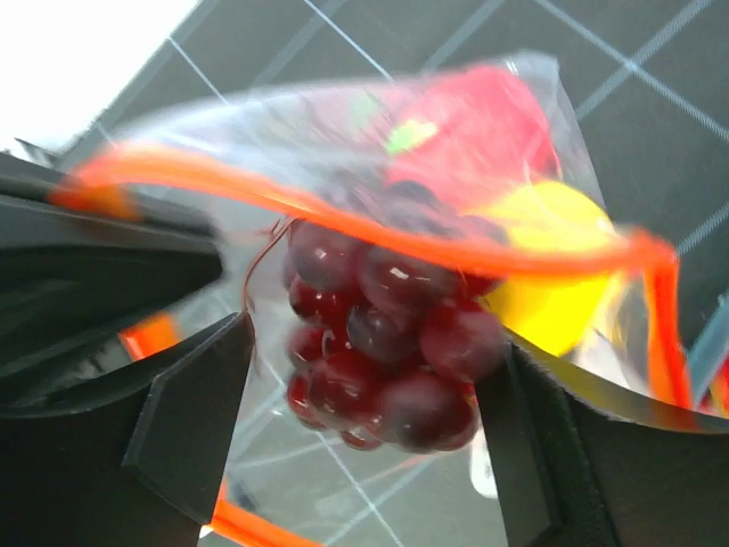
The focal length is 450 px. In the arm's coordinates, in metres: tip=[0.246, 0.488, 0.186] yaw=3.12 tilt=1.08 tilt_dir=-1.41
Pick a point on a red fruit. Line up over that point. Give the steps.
Red fruit: pixel (461, 335)
Spot straight below the gripper: (357, 326)
Error right in the image ≈ 0.038 m
Error up in the image ≈ -0.004 m
Image right, in the arm's axes = (cos(yaw), sin(yaw)) = (cos(3.12), sin(3.12)) = (-1.000, 0.022)
Image up, in the arm's axes = (-sin(yaw), cos(yaw)) = (-0.022, -1.000)
Move = error right × image right + error up × image up = 0.038 × (-1.000, 0.022) + (-0.004) × (-0.022, -1.000) = (-0.038, 0.005) m
Goal = tip + move = (0.246, 0.488) + (-0.038, 0.005) = (0.208, 0.493) m
Length of the move = √((-0.038)² + 0.005²) = 0.038 m
Lined up before the move (within 0.02 m)? 0.038 ≥ 0.02, so no
